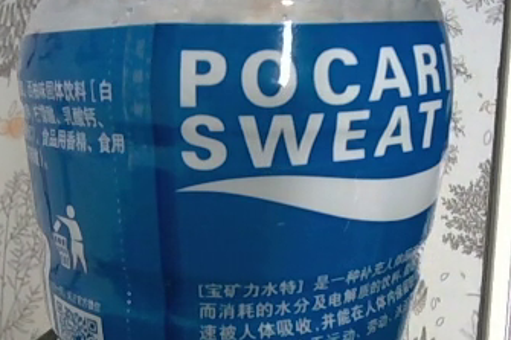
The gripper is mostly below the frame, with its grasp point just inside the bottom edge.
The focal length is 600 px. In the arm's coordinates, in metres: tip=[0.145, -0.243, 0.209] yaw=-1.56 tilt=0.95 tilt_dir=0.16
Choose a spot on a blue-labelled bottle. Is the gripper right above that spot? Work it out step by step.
Blue-labelled bottle: pixel (235, 69)
Where the gripper would land: (212, 328)
Gap right in the picture: about 0.022 m
Gap up in the picture: about 0.032 m
Picture right, in the arm's axes = (cos(yaw), sin(yaw)) = (cos(-1.56), sin(-1.56)) = (0.011, -1.000)
Picture up, in the arm's axes = (-sin(yaw), cos(yaw)) = (1.000, 0.011)
Move = gap right * picture right + gap up * picture up = 0.022 * (0.011, -1.000) + 0.032 * (1.000, 0.011) = (0.032, -0.022) m
Target = tip + move = (0.145, -0.243) + (0.032, -0.022) = (0.177, -0.265) m
Distance to move = sqrt(0.032^2 + (-0.022)^2) = 0.039 m
Lined up (within 0.02 m)? 0.039 >= 0.02, so no
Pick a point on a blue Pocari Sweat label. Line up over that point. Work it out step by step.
Blue Pocari Sweat label: pixel (235, 176)
Where the gripper would land: (212, 328)
Gap right in the picture: about 0.022 m
Gap up in the picture: about 0.021 m
Picture right, in the arm's axes = (cos(yaw), sin(yaw)) = (cos(-1.56), sin(-1.56)) = (0.011, -1.000)
Picture up, in the arm's axes = (-sin(yaw), cos(yaw)) = (1.000, 0.011)
Move = gap right * picture right + gap up * picture up = 0.022 * (0.011, -1.000) + 0.021 * (1.000, 0.011) = (0.021, -0.022) m
Target = tip + move = (0.145, -0.243) + (0.021, -0.022) = (0.166, -0.265) m
Distance to move = sqrt(0.021^2 + (-0.022)^2) = 0.030 m
Lined up before the move (within 0.02 m)? 0.030 >= 0.02, so no
